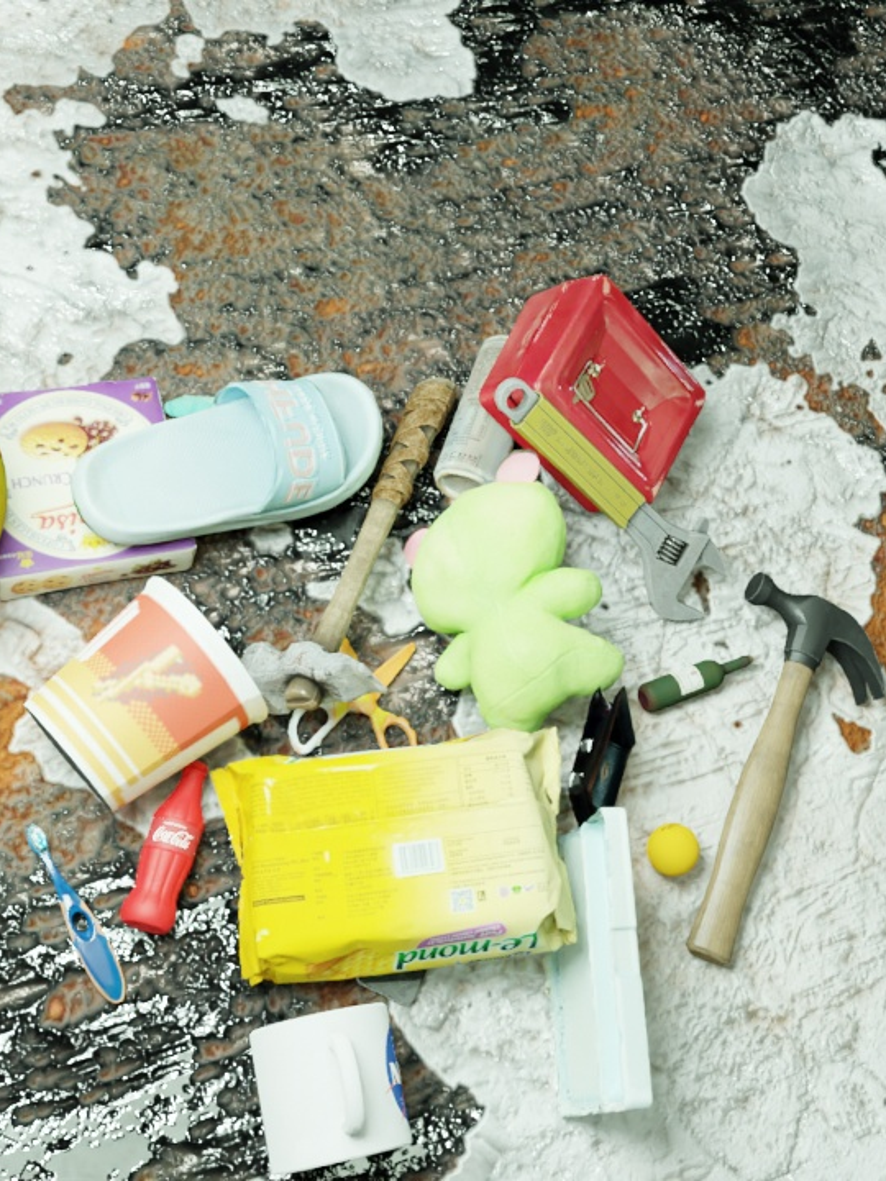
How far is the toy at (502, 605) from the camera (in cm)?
112.6
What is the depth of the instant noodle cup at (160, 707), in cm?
103.0
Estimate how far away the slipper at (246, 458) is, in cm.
109.6
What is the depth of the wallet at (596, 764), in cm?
111.0
